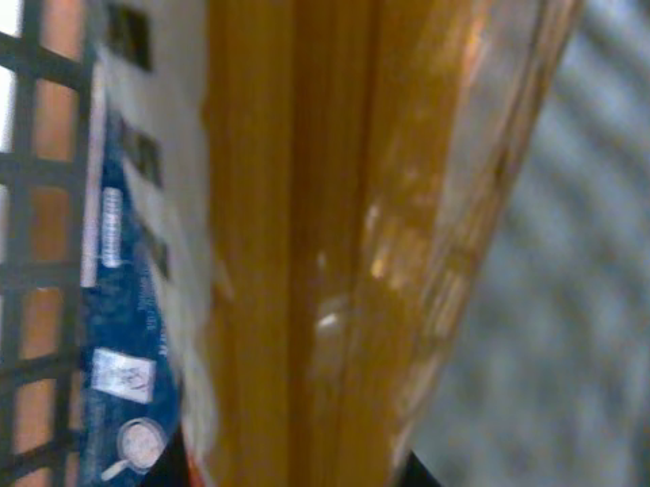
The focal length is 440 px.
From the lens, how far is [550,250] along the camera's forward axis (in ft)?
0.566

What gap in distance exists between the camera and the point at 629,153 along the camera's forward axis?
0.164 metres

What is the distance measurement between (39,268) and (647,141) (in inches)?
8.74

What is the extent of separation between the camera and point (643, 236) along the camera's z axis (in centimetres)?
16.3

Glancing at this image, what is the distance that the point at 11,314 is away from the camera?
14.6cm

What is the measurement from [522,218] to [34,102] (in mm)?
180

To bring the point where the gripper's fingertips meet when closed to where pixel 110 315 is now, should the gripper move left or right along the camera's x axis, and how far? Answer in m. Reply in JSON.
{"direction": "left", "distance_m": 0.068}

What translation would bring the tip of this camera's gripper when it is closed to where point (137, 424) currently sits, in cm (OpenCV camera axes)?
(-5.8, 2.8, 5.2)

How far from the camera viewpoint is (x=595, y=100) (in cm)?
16.6

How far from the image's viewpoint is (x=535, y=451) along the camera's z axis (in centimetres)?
17.5

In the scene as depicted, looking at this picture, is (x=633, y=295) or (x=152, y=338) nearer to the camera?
(x=152, y=338)

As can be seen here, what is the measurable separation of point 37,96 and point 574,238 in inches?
7.81

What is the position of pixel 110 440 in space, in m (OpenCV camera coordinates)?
(-0.076, 0.070, 0.151)

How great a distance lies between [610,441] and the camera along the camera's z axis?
169 millimetres

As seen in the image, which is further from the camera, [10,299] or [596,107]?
[596,107]

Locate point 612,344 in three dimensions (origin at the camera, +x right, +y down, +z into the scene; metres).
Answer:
(0.106, 0.037, 0.167)

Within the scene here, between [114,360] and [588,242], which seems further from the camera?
[588,242]

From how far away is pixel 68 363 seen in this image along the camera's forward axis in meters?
0.165

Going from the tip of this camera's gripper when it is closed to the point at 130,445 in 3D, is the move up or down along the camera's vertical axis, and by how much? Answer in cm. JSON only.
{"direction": "down", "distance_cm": 3.7}

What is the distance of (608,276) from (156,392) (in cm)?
16.7

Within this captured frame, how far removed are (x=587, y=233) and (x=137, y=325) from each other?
16.5 cm

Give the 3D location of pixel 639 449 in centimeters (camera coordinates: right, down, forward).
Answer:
(11.5, 7.6, 16.7)

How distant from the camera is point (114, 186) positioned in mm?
144

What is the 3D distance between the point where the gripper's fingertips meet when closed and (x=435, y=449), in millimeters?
117

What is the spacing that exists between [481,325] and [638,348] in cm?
5.3
